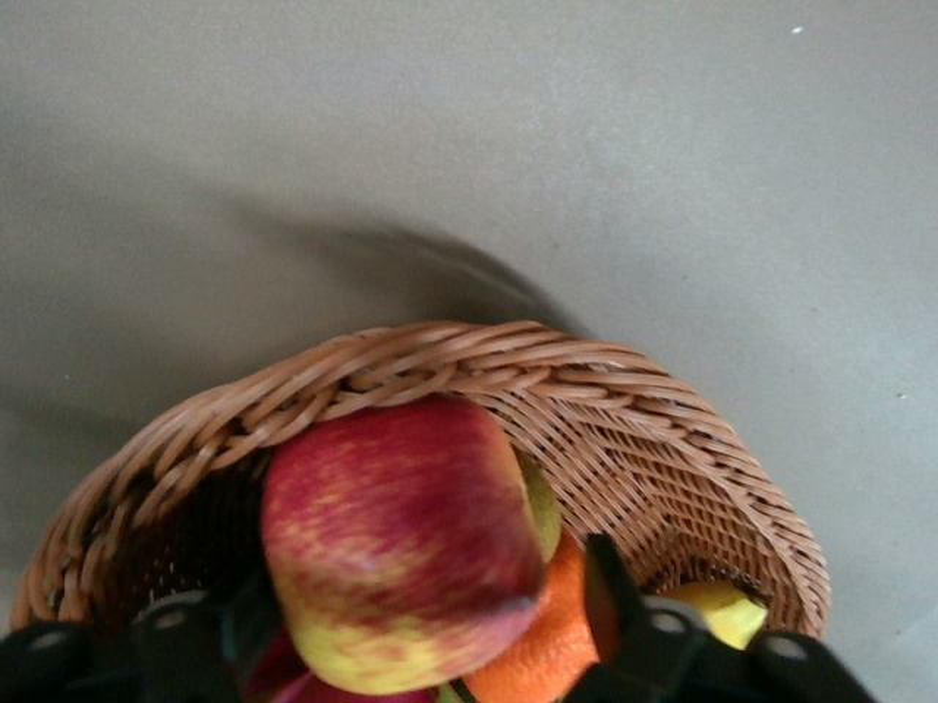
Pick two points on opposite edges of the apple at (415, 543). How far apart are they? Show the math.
True size ≈ 6.1 cm
Endpoints: (274, 583), (528, 512)
Size in the image = sqrt((528 - 274)^2 + (583 - 512)^2) = 264 px
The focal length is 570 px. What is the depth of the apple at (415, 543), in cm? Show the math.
Distance = focal length * true size / size in the image = 570 * 6.1 / 264 = 13.2 cm
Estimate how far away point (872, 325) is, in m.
0.259
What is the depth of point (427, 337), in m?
0.135
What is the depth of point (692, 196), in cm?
20.2
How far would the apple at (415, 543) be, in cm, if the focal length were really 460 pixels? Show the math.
Distance = focal length * true size / size in the image = 460 * 6.1 / 264 = 10.6 cm
